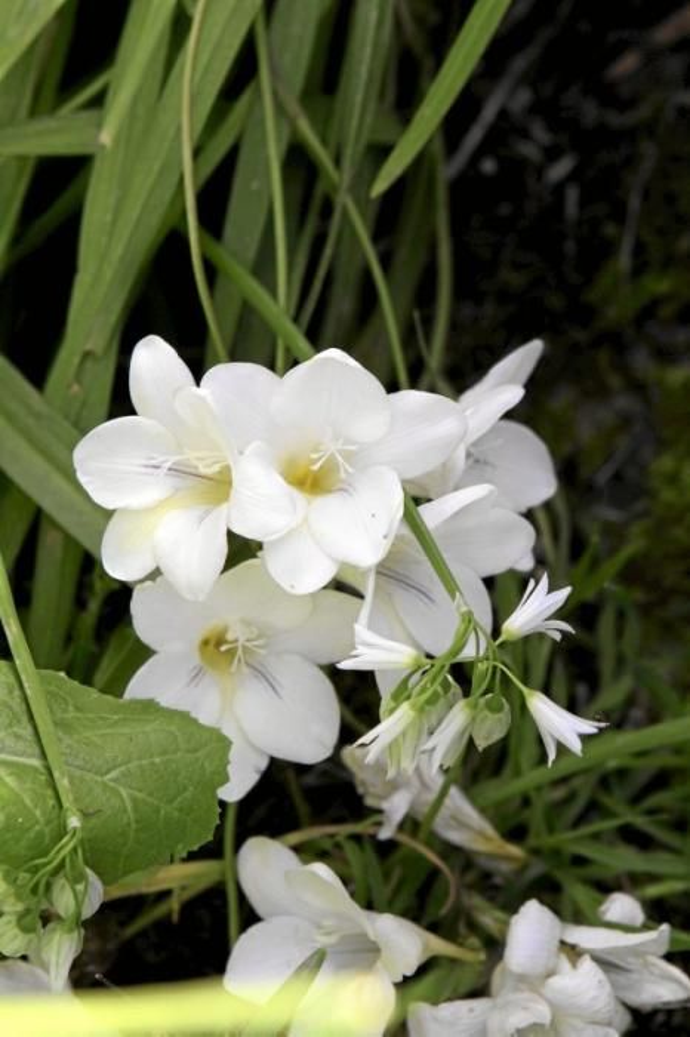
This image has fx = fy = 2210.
camera-to-white flower cluster at pixel column 310, row 537 distance:
454 mm.
farther from lens, the green stem at pixel column 273, row 178 or the freesia petal at pixel column 332, row 399:
The green stem.
the flower stem at pixel column 231, row 873 span across:
3 mm.
breadth of the freesia petal at pixel column 332, row 399:
23 mm.
distance between the green stem at pixel column 273, row 178 and the freesia petal at pixel column 332, row 399:
99 mm.
